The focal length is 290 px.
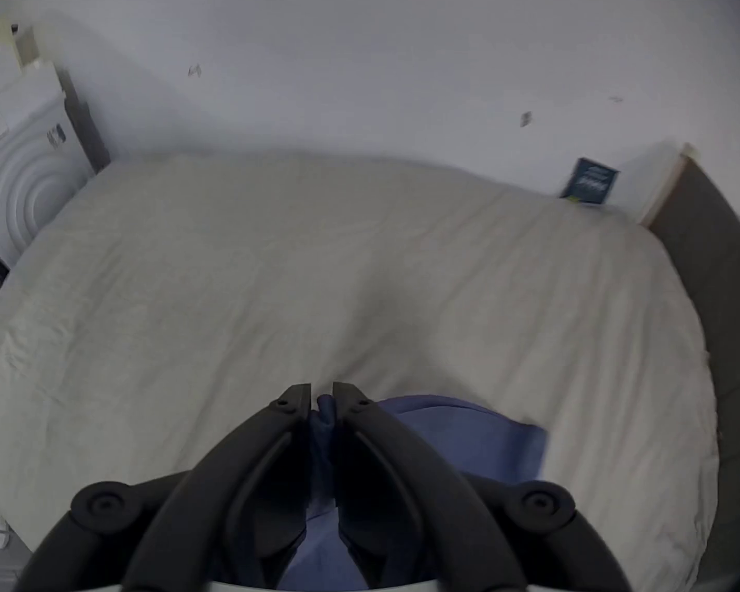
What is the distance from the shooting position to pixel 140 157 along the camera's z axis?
0.731 m

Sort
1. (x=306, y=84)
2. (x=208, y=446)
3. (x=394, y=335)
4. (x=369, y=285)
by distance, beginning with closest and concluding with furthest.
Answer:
(x=208, y=446)
(x=394, y=335)
(x=369, y=285)
(x=306, y=84)

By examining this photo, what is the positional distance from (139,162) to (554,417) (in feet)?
4.211

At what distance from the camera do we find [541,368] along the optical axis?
1.437 feet

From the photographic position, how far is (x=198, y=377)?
386 mm

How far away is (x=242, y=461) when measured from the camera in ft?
0.207

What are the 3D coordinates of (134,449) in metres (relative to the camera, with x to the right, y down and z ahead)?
(-0.335, 0.244, 0.305)

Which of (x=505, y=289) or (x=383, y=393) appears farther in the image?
(x=505, y=289)

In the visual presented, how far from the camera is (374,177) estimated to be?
0.704 meters

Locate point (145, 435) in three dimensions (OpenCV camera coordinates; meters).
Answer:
(-0.320, 0.222, 0.321)

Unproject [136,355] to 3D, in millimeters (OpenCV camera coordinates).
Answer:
(-385, 113, 384)

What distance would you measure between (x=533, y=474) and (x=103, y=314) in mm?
772

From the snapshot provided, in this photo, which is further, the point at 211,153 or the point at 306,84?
the point at 211,153

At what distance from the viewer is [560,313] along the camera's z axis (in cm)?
49.9

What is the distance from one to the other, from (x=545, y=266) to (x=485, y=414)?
1.184ft

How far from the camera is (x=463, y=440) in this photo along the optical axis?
0.351 metres

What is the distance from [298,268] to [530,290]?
0.445 meters

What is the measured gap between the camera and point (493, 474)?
1.069ft

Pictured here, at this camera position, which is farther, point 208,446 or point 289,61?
point 289,61

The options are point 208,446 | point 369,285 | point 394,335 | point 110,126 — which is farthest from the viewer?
point 110,126

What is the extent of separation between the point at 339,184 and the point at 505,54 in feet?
1.827

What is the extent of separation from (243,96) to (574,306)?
100.1 centimetres

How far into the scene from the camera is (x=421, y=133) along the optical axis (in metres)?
0.744
